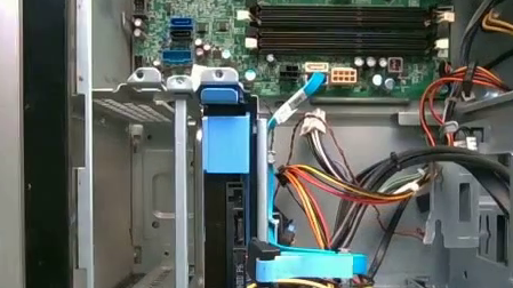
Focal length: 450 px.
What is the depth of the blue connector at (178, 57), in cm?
34.8
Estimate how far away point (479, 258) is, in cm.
31.2
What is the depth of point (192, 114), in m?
0.220
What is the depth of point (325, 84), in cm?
34.2
